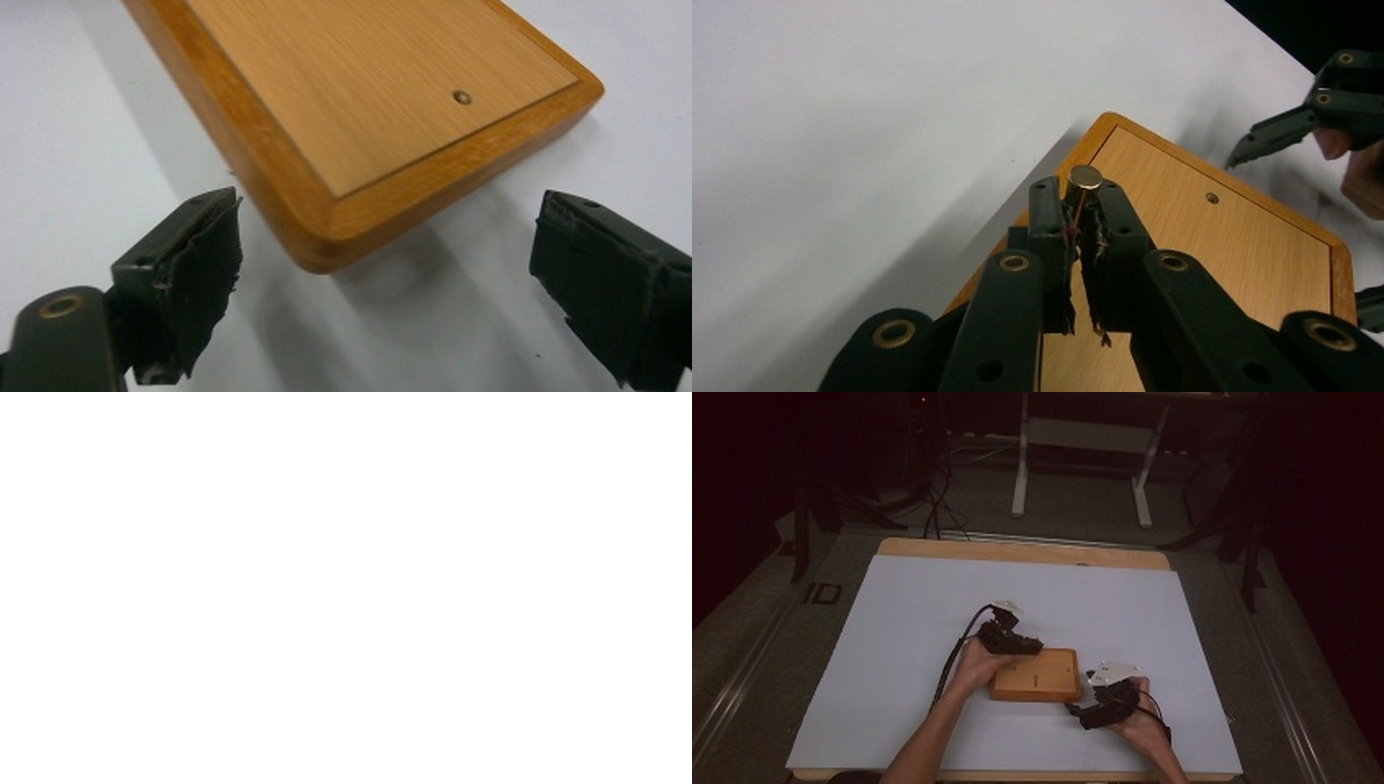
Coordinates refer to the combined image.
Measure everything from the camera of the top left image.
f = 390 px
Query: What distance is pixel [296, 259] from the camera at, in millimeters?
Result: 98 mm.
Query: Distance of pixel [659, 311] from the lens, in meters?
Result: 0.062 m.
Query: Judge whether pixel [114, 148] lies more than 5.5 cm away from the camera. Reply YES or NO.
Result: YES.
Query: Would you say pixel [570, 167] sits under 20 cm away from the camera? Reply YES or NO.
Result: YES.
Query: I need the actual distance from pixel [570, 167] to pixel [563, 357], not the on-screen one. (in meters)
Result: 0.066 m.
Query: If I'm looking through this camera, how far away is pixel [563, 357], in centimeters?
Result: 10.9 cm.
